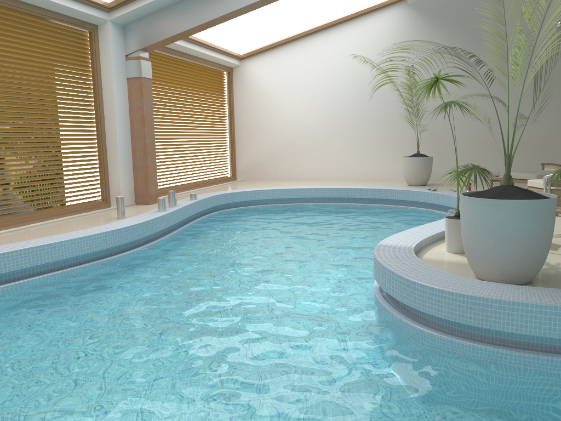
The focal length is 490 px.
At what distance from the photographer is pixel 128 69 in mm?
8299

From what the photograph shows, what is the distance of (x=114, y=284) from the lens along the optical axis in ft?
15.4

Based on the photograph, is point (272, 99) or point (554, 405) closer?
point (554, 405)

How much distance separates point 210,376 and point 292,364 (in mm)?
499

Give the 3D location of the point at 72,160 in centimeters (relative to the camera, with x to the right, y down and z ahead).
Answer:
(-334, -80, 780)

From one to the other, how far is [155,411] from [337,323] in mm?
1553

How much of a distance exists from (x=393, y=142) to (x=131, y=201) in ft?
21.4

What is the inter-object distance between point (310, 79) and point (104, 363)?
1041cm

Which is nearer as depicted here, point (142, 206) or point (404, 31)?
point (142, 206)

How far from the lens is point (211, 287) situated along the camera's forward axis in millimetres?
4528

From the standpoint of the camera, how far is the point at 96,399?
2.59m

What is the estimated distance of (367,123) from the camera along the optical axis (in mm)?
12033

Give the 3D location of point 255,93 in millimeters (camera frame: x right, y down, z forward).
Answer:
(-659, -3094, 12850)

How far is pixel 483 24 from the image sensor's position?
429 inches

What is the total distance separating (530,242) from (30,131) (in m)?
6.66

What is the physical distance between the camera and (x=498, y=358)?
2959 mm

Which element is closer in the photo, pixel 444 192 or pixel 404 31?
pixel 444 192

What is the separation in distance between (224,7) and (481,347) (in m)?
6.41

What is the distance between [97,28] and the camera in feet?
26.1

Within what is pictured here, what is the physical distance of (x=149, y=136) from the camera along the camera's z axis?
852 centimetres

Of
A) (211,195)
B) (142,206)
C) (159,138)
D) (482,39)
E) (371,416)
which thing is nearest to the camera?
(371,416)

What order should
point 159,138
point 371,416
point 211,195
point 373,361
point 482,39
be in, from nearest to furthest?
point 371,416 < point 373,361 < point 211,195 < point 159,138 < point 482,39

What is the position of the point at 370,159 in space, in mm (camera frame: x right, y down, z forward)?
(2237, -1279, 12135)
